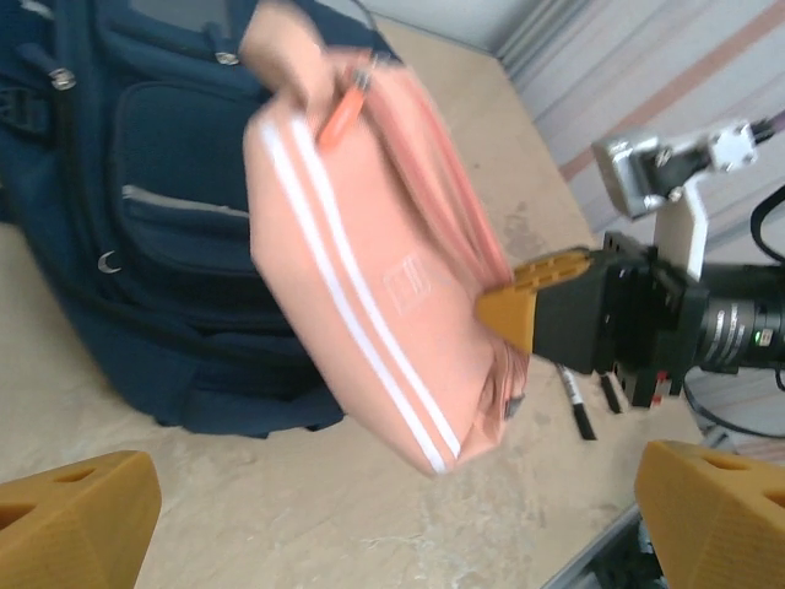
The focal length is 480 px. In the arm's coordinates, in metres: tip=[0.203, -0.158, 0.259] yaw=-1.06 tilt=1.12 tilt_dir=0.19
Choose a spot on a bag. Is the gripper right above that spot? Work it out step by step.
Bag: pixel (361, 193)
Where the gripper would land: (151, 545)
Error right in the image ≈ 0.024 m
Error up in the image ≈ 0.135 m
Image right, in the arm's axes = (cos(yaw), sin(yaw)) = (cos(-1.06), sin(-1.06)) = (0.489, -0.872)
Image up, in the arm's axes = (-sin(yaw), cos(yaw)) = (0.872, 0.489)
Move = error right · image right + error up · image up = 0.024 · (0.489, -0.872) + 0.135 · (0.872, 0.489) = (0.129, 0.045) m
New position = tip + move = (0.203, -0.158) + (0.129, 0.045) = (0.332, -0.113) m
Length of the move = √(0.129² + 0.045²) = 0.137 m
Lined up (within 0.02 m)? 0.137 ≥ 0.02, so no
